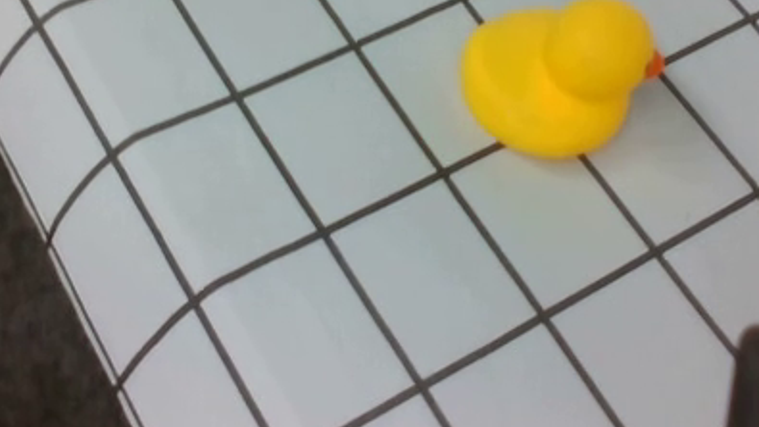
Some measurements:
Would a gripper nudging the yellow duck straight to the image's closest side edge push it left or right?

right

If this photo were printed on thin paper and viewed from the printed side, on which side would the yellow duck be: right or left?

right

